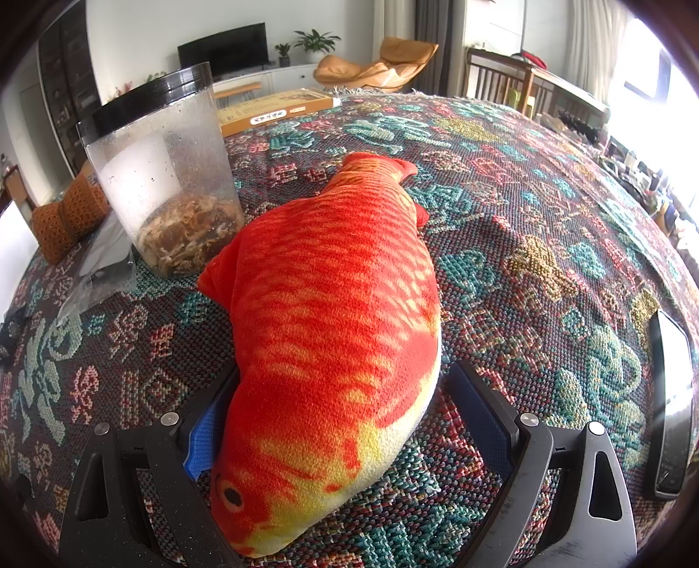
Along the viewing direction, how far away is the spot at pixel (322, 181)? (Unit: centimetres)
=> 20.7 centimetres
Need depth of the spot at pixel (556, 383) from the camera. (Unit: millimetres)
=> 100 millimetres
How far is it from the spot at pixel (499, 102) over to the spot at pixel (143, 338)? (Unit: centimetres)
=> 236.2 centimetres
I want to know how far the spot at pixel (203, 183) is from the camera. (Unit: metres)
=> 0.125 metres
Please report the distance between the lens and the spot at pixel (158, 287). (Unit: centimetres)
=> 14.6 centimetres
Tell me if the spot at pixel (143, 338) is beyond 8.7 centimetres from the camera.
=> yep
